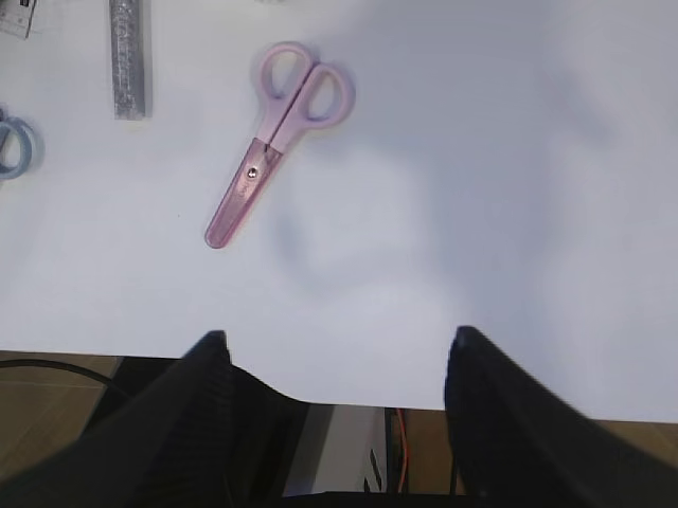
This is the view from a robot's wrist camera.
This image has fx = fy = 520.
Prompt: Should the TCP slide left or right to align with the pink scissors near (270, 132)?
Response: left

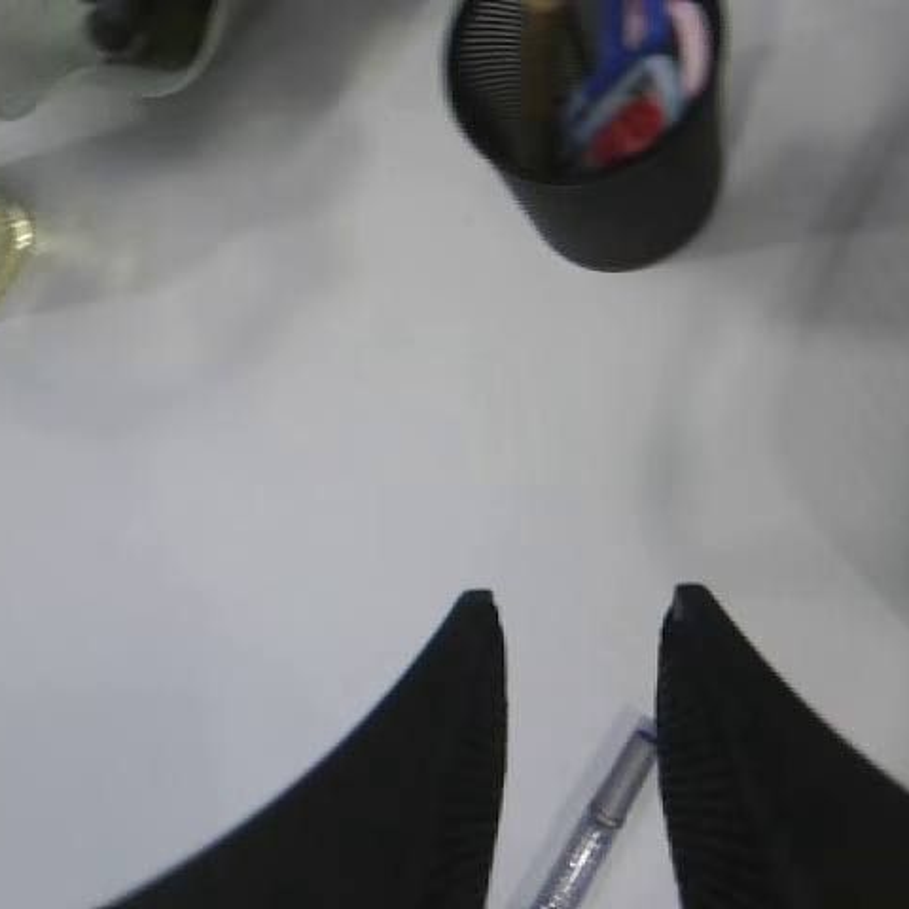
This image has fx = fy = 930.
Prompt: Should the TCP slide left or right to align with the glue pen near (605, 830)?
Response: right

